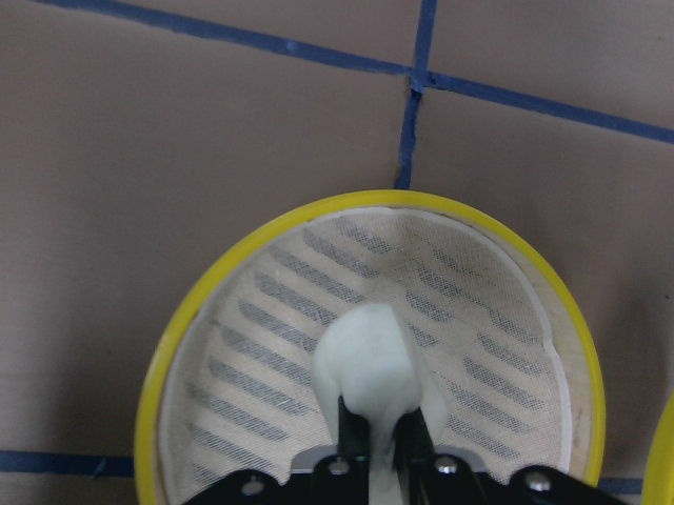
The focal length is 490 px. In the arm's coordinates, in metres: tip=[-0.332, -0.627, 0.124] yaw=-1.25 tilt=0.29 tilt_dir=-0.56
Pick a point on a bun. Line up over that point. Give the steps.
Bun: at (370, 361)
Going straight down, the gripper lands at: (375, 427)
Error right in the picture ~ 0.006 m
Error up in the picture ~ 0.017 m
Picture right, in the arm's axes = (cos(yaw), sin(yaw)) = (cos(-1.25), sin(-1.25)) = (0.315, -0.949)
Picture up, in the arm's axes = (-sin(yaw), cos(yaw)) = (0.949, 0.315)
Move = error right * picture right + error up * picture up = 0.006 * (0.315, -0.949) + 0.017 * (0.949, 0.315) = (0.018, 0.000) m
Target = tip + move = (-0.332, -0.627) + (0.018, 0.000) = (-0.314, -0.627) m
Distance to move = sqrt(0.018**2 + 0.000**2) = 0.018 m
Lined up before the move (within 0.02 m)? 0.018 < 0.02, so yes
